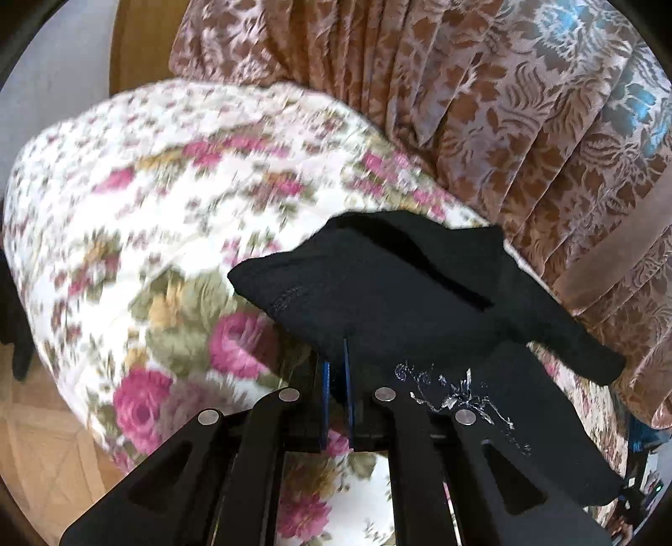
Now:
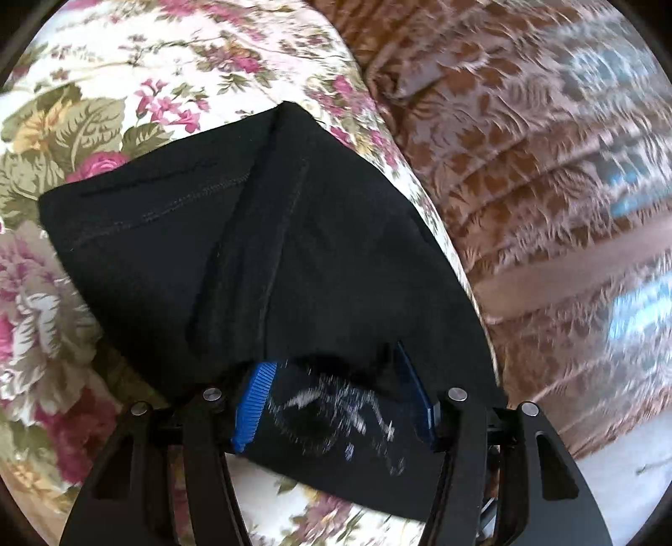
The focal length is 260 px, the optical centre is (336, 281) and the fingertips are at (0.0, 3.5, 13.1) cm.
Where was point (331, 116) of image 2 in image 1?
[373, 199]
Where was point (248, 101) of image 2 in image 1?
[305, 225]
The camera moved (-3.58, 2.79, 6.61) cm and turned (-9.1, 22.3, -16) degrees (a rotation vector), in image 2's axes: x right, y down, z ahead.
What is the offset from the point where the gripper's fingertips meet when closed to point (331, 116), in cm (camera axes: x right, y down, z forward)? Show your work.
In image 1: (373, 199)
Lens distortion: too large to triangulate
Depth by eye ≈ 26.2 cm
Right of the camera ≈ -0.5 cm
Down from the camera ≈ -19.5 cm
From the fingertips = (right, down, depth) - fingertips = (-0.5, -19.5, 26.2) - (0.0, 3.5, 13.1) = (-0.5, -23.0, 13.1) cm
Between the fingers? no
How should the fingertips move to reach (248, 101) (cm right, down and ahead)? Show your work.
In image 1: (305, 225)
Lens distortion: too large to triangulate
Depth by eye ≈ 16.9 cm
Right of the camera ≈ -7.3 cm
Down from the camera ≈ -15.0 cm
From the fingertips = (right, down, depth) - fingertips = (-7.3, -15.0, 16.9) - (0.0, 3.5, 13.1) = (-7.3, -18.5, 3.8) cm
Between the fingers? no
